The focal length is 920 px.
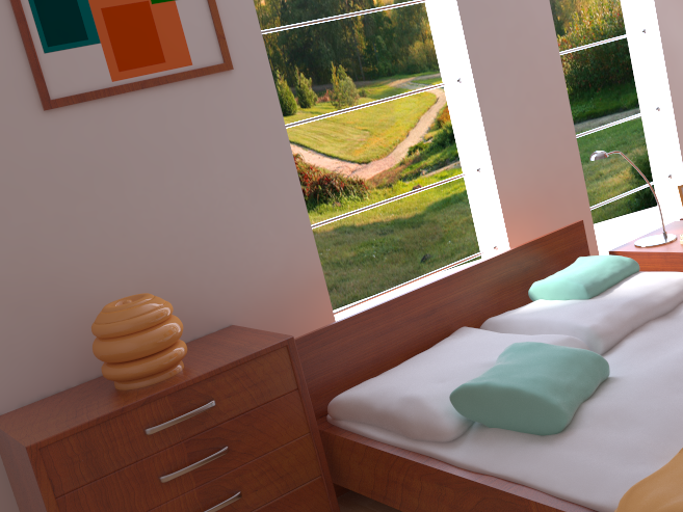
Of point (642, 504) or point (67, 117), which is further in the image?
point (67, 117)

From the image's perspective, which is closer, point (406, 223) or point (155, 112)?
point (155, 112)

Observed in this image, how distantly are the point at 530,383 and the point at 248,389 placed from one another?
2.68 ft

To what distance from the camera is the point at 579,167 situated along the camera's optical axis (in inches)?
158

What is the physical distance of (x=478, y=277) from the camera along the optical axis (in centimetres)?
337

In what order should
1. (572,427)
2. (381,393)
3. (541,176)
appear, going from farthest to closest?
(541,176), (381,393), (572,427)

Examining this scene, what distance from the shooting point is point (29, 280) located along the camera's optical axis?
2751mm

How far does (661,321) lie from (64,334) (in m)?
1.90

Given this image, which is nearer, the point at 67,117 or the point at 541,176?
the point at 67,117

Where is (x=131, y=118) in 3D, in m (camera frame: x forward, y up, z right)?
(2.91, 0.43, -0.66)

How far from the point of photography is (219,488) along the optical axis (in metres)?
2.65

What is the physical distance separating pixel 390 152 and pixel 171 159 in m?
3.04

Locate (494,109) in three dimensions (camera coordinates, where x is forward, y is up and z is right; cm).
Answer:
(373, 60, 62)

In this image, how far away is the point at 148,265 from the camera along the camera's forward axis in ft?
9.67

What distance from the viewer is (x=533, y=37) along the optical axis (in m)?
3.84

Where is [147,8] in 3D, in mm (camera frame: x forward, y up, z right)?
(2925, 778, -611)

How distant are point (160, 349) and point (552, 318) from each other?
1300 mm

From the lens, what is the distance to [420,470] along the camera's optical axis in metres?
2.49

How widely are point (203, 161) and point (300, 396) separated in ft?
2.78

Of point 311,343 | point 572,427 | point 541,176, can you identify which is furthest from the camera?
point 541,176

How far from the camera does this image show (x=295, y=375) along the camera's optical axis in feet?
9.10

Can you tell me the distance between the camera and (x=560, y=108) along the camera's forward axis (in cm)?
394

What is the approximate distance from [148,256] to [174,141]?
0.38m
